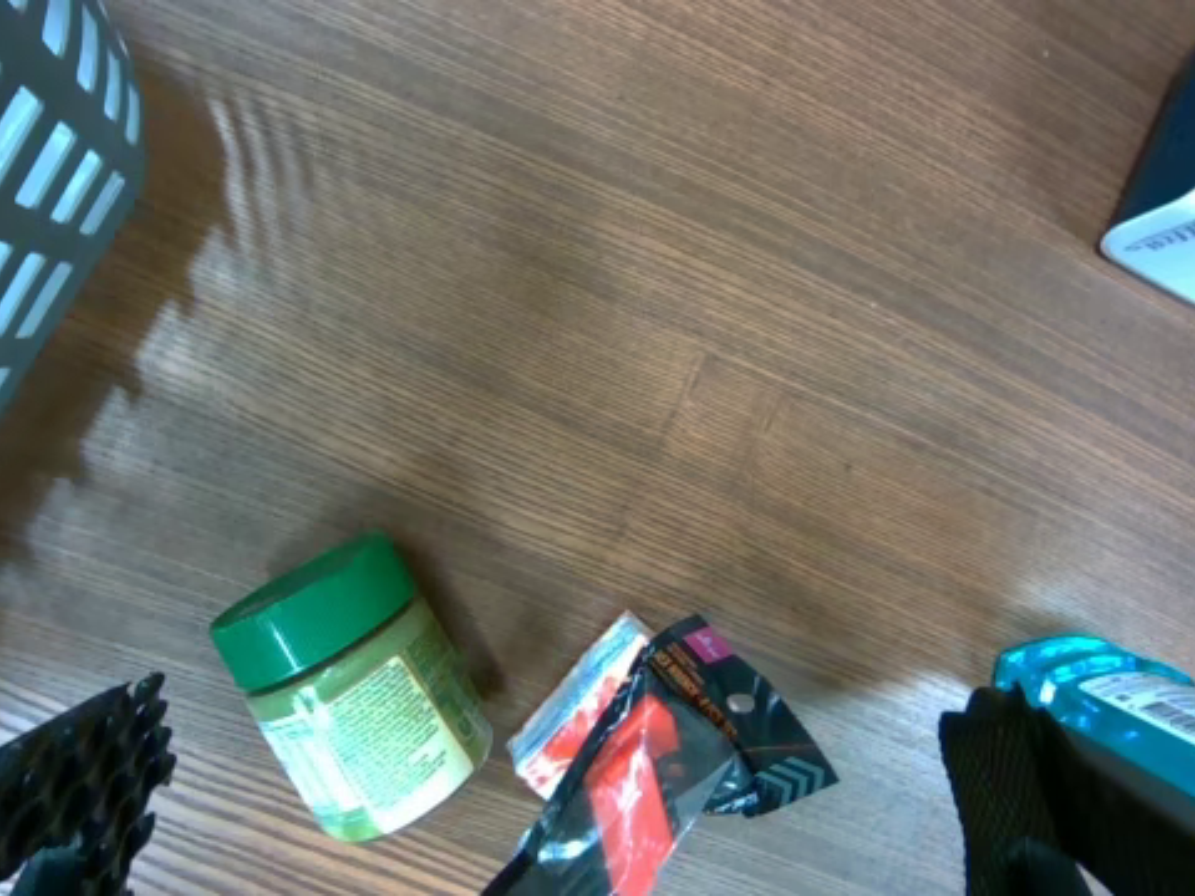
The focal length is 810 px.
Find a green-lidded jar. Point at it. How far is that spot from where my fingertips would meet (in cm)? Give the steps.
Where the fingertips would meet: at (545, 735), depth ≈ 9.5 cm
Green-lidded jar: at (339, 658), depth ≈ 24.4 cm
Ahead = object depth - fingertip depth = 24.4 - 9.5 = 14.9 cm
Right of the fingertips ≈ -6.4 cm
Down from the fingertips ≈ 2.9 cm
Straight-line distance = sqrt(ahead^2 + right^2 + down^2) = sqrt(14.9^2 + (-6.4)^2 + 2.9^2) = 16.5 cm
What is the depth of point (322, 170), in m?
0.297
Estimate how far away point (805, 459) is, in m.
0.334
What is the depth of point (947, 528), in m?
0.347
